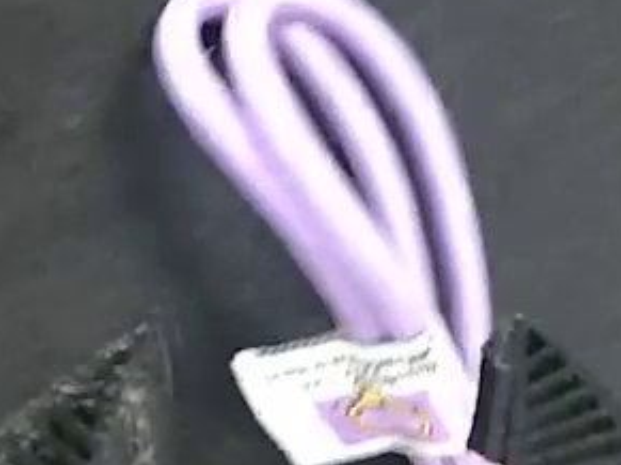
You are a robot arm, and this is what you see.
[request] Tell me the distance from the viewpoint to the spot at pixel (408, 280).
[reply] 5.4 in.
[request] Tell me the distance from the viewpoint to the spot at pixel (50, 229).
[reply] 5.5 in.
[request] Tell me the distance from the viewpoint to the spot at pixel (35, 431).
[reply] 4.2 in.
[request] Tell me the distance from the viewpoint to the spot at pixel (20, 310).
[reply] 5.5 in.
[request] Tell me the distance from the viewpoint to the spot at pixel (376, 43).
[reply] 5.8 in.
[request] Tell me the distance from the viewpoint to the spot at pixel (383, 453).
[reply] 6.6 in.
